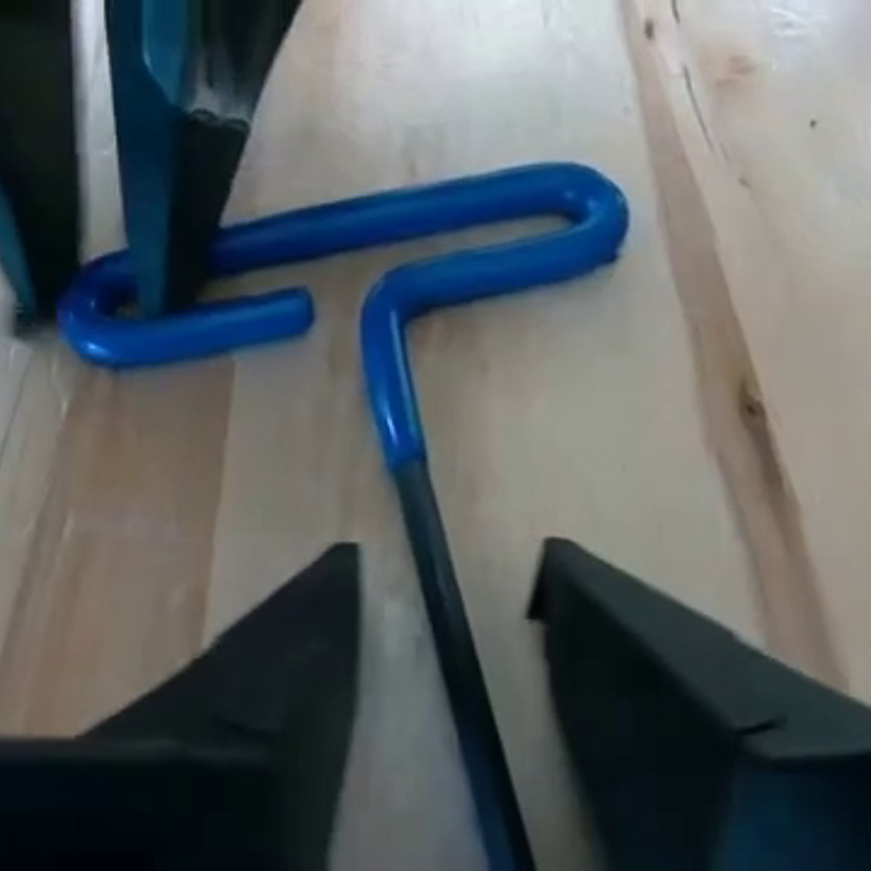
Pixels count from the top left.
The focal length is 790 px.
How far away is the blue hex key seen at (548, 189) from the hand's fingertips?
About 3 in
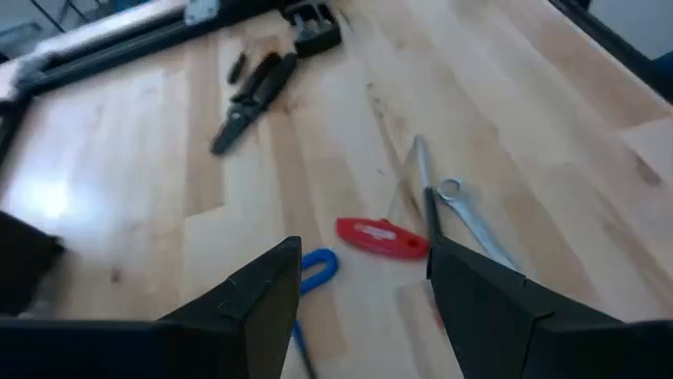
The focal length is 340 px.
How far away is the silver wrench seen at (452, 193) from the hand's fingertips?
About 8 in
